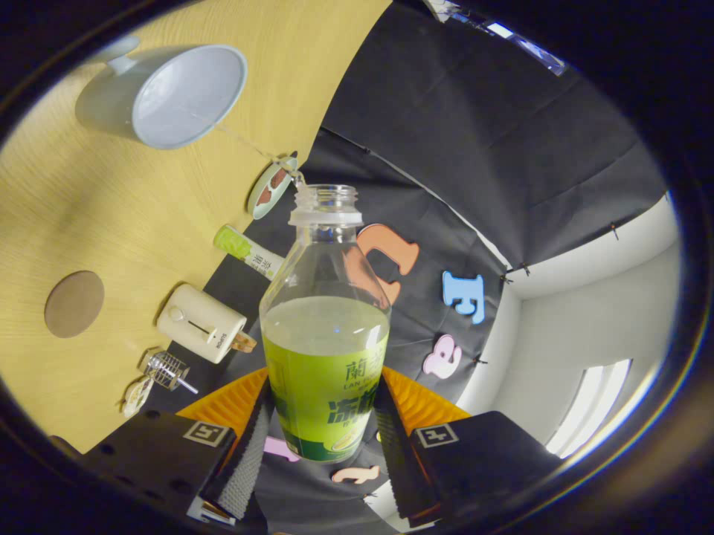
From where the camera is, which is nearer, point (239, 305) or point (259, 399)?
point (259, 399)

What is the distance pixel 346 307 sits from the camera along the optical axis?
0.095 metres

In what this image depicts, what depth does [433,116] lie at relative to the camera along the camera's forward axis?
732 millimetres

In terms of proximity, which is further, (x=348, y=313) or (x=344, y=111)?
(x=344, y=111)

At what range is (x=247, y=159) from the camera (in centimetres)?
45.5

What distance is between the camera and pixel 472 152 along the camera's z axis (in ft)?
2.695

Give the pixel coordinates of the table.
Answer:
(69, 216)

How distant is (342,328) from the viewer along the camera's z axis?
0.301ft

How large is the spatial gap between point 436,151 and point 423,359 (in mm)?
1004

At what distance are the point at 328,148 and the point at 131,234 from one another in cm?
86.7

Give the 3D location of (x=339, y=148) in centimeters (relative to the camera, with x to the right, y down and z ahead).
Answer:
(-5.9, -58.8, 90.8)

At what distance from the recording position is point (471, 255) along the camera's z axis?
3.742 ft

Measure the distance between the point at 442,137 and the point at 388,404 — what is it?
1050mm

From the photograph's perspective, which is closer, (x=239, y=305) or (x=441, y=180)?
(x=239, y=305)

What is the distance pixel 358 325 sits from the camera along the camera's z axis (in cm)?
9.4

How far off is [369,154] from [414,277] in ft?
2.126

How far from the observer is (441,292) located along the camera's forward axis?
1.001 m

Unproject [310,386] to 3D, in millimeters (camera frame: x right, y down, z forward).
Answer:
(-19, 60, 92)
